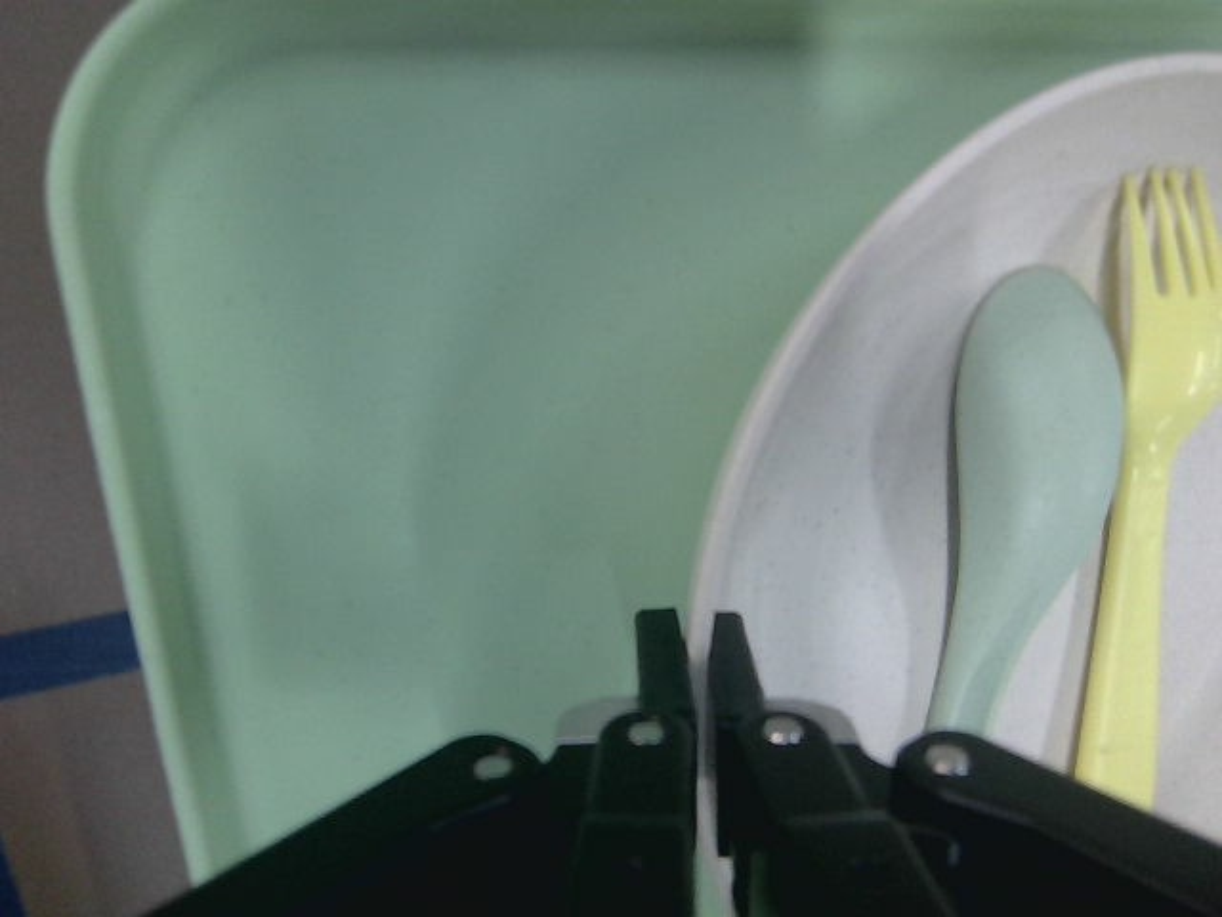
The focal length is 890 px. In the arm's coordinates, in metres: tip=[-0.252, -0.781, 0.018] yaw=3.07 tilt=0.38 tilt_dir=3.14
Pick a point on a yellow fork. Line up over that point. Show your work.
Yellow fork: pixel (1173, 367)
Spot straight below the gripper: (690, 672)
Error right in the image: about 0.094 m
Error up in the image: about 0.050 m
Image right, in the arm's axes = (cos(yaw), sin(yaw)) = (cos(3.07), sin(3.07)) = (-0.997, 0.072)
Image up, in the arm's axes = (-sin(yaw), cos(yaw)) = (-0.072, -0.997)
Move = error right * image right + error up * image up = 0.094 * (-0.997, 0.072) + 0.050 * (-0.072, -0.997) = (-0.097, -0.043) m
Goal = tip + move = (-0.252, -0.781) + (-0.097, -0.043) = (-0.349, -0.824) m
Distance to move = sqrt((-0.097)^2 + (-0.043)^2) = 0.106 m
Lined up before the move (within 0.02 m)? 0.106 >= 0.02, so no
